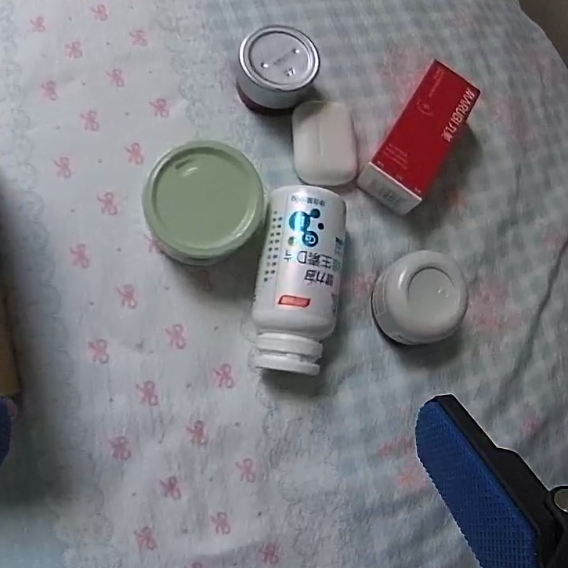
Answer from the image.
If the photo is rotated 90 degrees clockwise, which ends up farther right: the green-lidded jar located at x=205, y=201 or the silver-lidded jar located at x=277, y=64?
The silver-lidded jar.
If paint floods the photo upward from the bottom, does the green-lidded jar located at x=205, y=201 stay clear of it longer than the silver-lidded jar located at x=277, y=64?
No.
